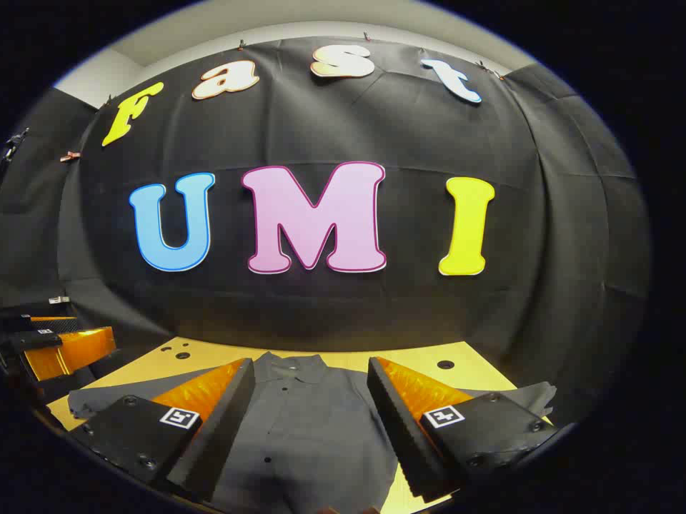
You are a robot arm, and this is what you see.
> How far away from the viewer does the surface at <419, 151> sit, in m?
About 0.540 meters
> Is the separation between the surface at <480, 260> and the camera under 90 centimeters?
Yes
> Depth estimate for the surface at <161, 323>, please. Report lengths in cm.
About 55.0 centimeters
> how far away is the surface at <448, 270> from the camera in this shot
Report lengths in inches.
About 24.0 inches
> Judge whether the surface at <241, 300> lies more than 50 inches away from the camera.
No
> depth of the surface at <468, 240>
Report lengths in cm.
About 59.3 centimeters
